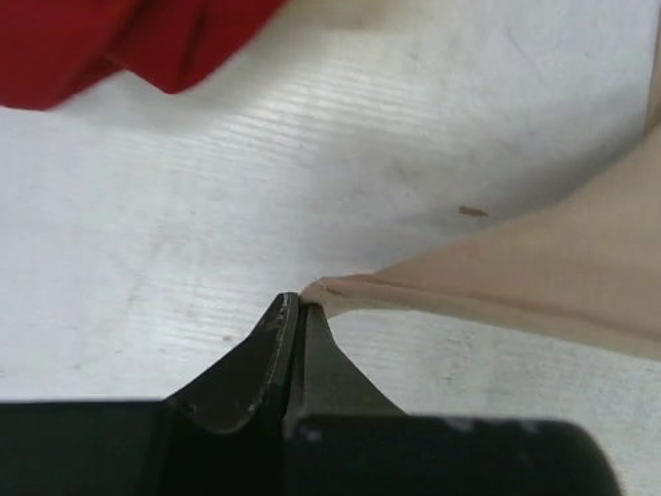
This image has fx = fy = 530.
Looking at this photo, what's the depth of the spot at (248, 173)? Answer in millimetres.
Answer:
229 millimetres.
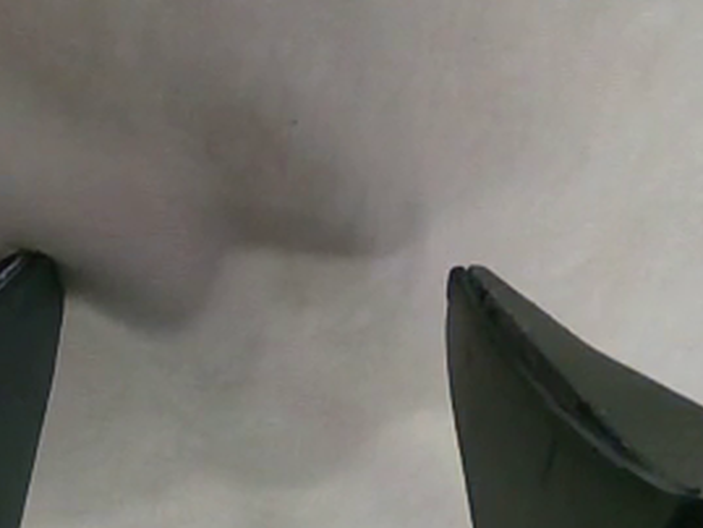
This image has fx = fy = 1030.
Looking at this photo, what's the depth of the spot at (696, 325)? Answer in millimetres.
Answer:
213 millimetres.
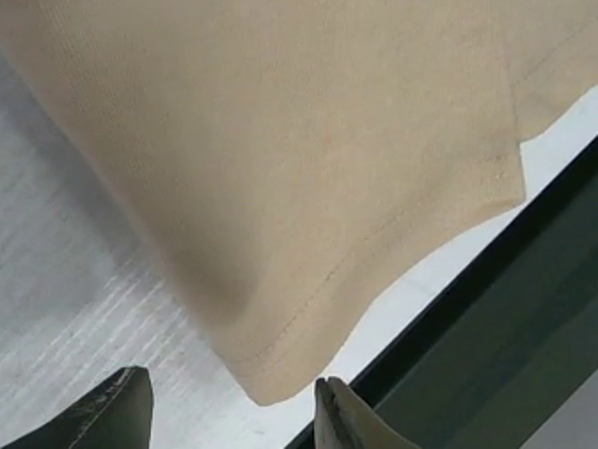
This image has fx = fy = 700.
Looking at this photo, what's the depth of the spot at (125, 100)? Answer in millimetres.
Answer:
141 millimetres.
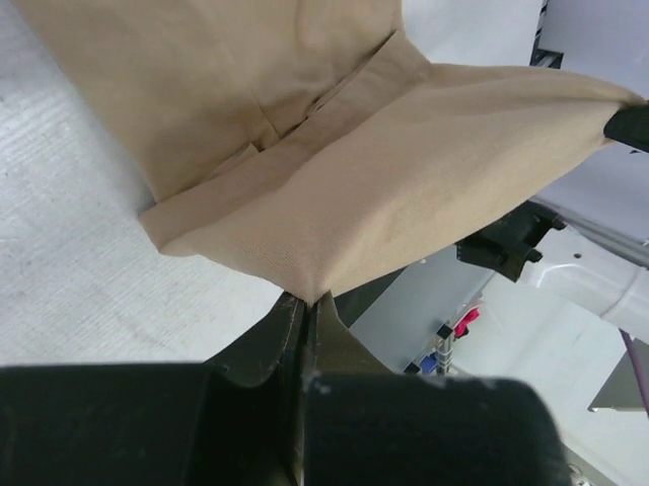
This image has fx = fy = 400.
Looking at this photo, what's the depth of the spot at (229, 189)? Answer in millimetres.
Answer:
253 millimetres.
